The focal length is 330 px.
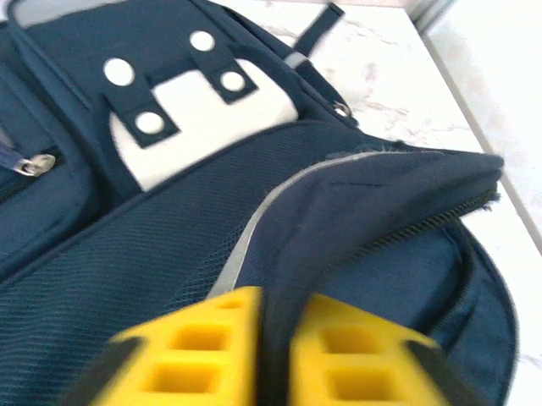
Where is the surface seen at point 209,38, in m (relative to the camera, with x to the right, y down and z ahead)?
(-0.041, -0.110, 0.222)

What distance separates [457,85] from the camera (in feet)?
1.730

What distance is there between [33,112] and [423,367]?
21.5 centimetres

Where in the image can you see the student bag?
[170,246]

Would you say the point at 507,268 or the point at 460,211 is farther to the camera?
the point at 507,268

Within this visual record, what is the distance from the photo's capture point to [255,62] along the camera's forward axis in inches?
8.83

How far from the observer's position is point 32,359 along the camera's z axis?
11.8 centimetres

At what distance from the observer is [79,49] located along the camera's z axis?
20.1 centimetres

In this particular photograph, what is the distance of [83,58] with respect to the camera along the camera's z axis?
198mm

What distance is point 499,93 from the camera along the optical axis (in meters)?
0.479

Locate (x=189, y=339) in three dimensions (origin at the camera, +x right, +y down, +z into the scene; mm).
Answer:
(-17, 30, 71)

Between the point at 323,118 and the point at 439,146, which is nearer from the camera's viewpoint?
the point at 323,118

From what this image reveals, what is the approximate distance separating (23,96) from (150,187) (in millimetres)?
97

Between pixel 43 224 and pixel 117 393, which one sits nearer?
pixel 117 393

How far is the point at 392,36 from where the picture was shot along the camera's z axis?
497 millimetres

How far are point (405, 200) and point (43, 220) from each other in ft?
0.509

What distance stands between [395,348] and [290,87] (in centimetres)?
19.0

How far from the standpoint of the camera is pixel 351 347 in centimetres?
7.1
